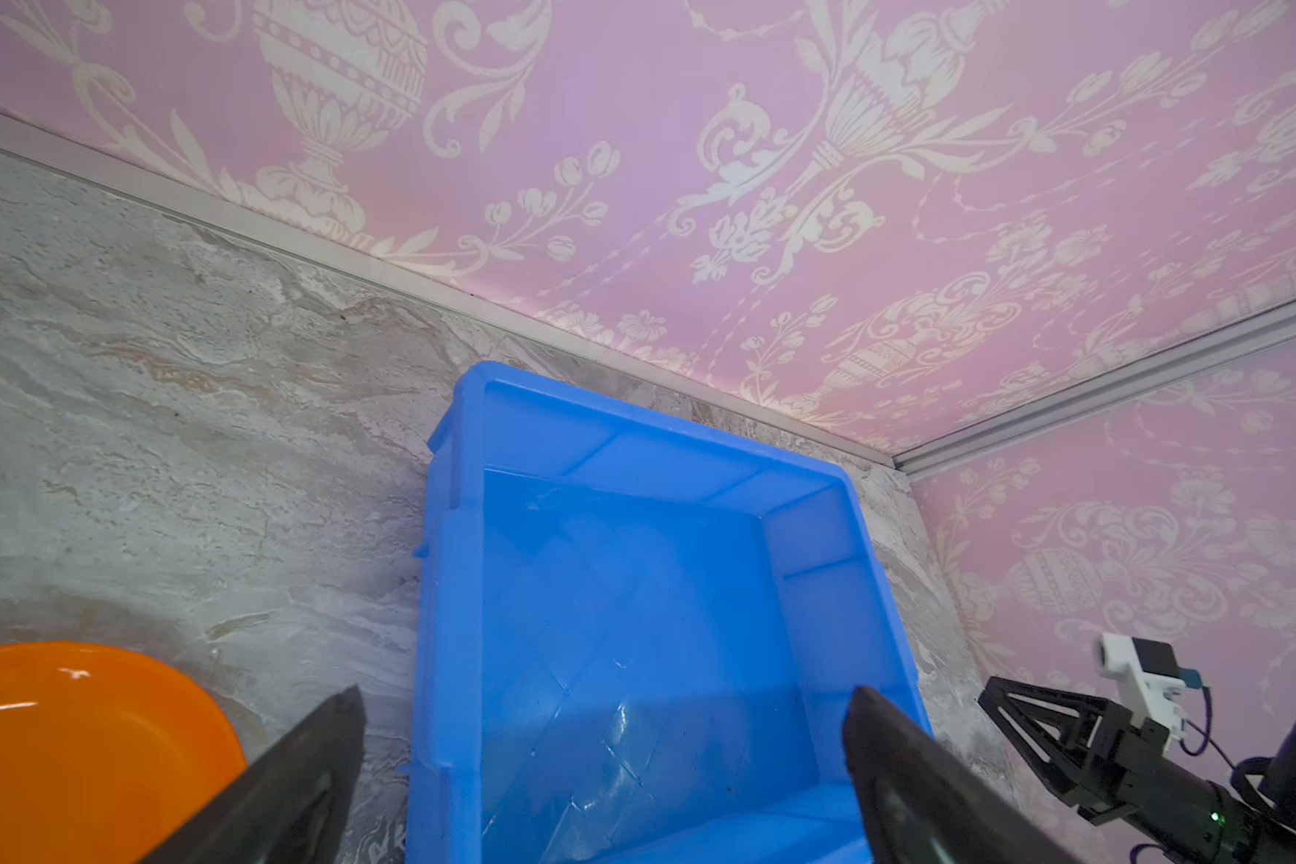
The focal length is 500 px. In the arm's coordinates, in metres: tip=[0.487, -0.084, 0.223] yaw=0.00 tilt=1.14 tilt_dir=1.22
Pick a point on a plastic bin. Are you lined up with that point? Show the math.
Plastic bin: at (660, 619)
Going straight down, the gripper lands at: (342, 747)
Gap right in the picture ≈ 0.199 m
Gap up in the picture ≈ 0.077 m
Picture right, in the arm's axes = (cos(yaw), sin(yaw)) = (cos(0.00), sin(0.00)) = (1.000, 0.000)
Picture up, in the arm's axes = (-sin(yaw), cos(yaw)) = (0.000, 1.000)
Move = gap right · picture right + gap up · picture up = 0.199 · (1.000, 0.000) + 0.077 · (0.000, 1.000) = (0.199, 0.077) m
New position = tip + move = (0.487, -0.084) + (0.199, 0.077) = (0.686, -0.007) m
Distance to move = √(0.199² + 0.077²) = 0.213 m
Lined up (within 0.02 m)? 0.213 ≥ 0.02, so no
